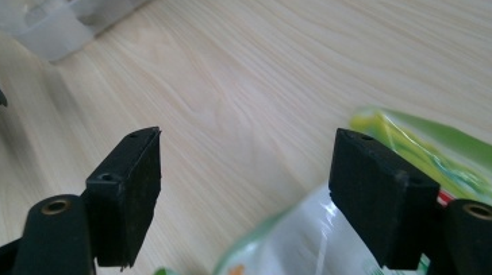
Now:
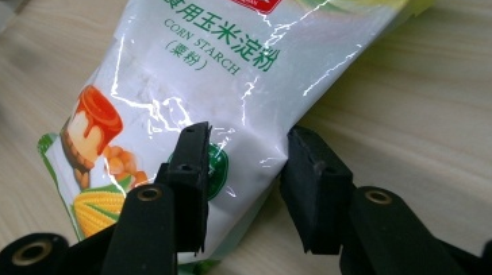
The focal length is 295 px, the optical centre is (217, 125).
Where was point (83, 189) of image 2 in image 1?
out of view
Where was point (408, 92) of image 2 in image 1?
out of view
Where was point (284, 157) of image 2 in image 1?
moved
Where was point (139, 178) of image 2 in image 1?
out of view
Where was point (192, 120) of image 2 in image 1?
out of view
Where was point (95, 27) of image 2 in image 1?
[185, 111]
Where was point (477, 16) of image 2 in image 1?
out of view
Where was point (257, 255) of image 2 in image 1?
out of view
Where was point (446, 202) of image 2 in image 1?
out of view
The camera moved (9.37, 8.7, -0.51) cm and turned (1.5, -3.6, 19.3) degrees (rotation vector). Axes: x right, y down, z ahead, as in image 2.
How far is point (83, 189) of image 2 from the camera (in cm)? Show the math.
Match in image 1: out of view, so can't triangulate
Estimated depth ≈ 11.2 cm
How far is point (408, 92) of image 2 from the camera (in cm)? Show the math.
Match in image 1: out of view, so can't triangulate
Estimated depth ≈ 12.6 cm
